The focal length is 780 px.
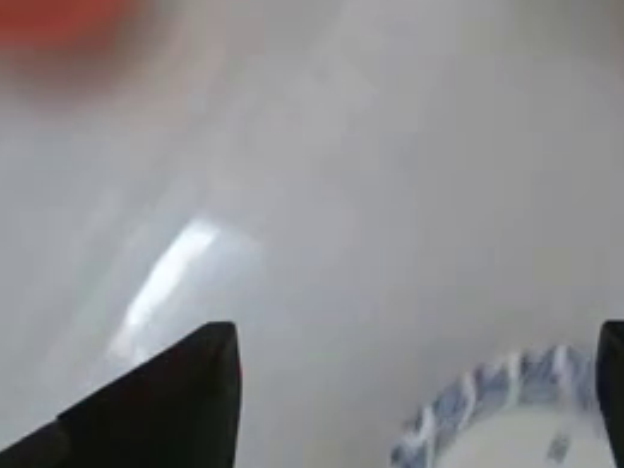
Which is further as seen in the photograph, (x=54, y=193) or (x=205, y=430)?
(x=54, y=193)

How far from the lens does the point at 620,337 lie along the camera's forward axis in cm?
9.9

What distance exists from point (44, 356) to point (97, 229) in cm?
7.8

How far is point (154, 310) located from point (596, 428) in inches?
10.46

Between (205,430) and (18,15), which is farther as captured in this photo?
(18,15)

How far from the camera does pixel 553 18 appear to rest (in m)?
0.50

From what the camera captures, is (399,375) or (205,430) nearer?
(205,430)

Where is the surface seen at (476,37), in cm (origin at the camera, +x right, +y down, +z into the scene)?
(10.6, -12.7, 49.5)

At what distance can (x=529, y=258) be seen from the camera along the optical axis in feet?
1.53

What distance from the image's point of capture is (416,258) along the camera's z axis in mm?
462

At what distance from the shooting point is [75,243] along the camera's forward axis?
18.22 inches

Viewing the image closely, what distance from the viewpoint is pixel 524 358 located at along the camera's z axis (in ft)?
1.43

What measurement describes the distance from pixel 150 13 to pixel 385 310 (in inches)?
9.21

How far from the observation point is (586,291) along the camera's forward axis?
0.46 meters

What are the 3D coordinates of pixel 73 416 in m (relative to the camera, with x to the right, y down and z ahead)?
(-0.024, 0.018, 0.078)

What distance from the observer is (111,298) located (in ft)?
1.50

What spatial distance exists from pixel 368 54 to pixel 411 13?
0.04 m

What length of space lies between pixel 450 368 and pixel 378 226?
0.09 m

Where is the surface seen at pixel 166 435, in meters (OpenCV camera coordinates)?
(-0.014, 0.020, 0.077)

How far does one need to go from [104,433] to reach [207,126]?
41.1cm

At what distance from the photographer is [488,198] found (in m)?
0.47
